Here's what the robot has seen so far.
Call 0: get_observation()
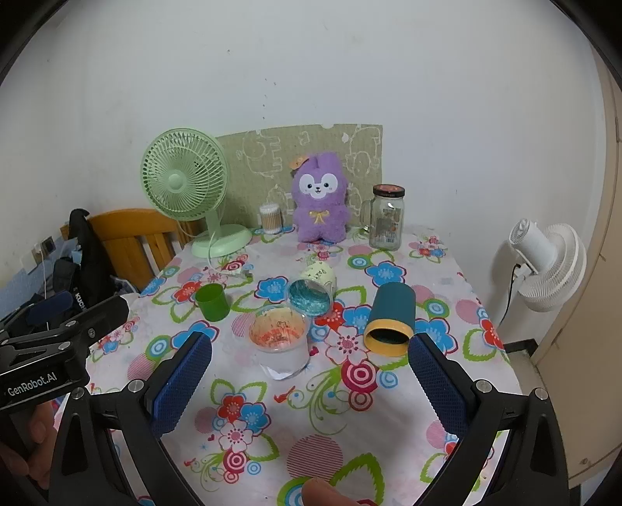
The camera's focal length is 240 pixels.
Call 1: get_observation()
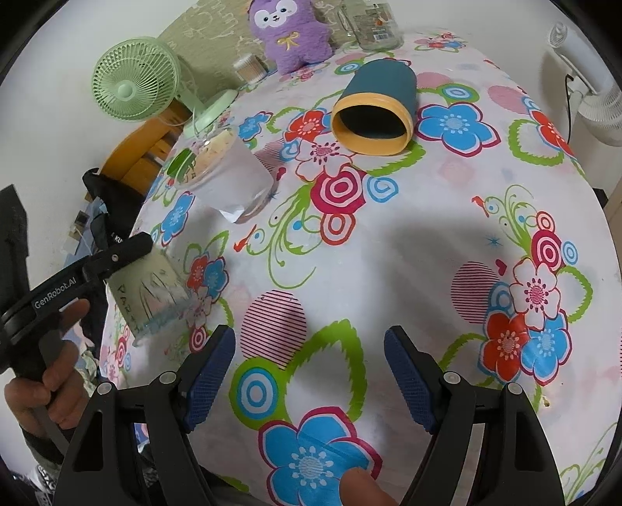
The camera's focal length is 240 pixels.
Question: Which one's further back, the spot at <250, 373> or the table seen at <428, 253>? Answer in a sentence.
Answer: Comparing the table seen at <428, 253> and the spot at <250, 373>, the more distant object is the spot at <250, 373>.

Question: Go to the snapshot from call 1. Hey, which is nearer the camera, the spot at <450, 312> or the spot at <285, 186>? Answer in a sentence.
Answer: The spot at <450, 312> and the spot at <285, 186> differ in depth, and the closer of them is the spot at <450, 312>.

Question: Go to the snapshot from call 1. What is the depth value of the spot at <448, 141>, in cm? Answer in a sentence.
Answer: Relative to the camera, the spot at <448, 141> sits at a depth of 15.7 cm.

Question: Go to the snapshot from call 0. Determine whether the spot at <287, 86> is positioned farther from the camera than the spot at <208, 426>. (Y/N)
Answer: Y

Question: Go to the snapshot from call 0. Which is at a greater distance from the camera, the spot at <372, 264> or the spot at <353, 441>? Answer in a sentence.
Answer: Of the two, the spot at <372, 264> and the spot at <353, 441>, the farther is the spot at <372, 264>.

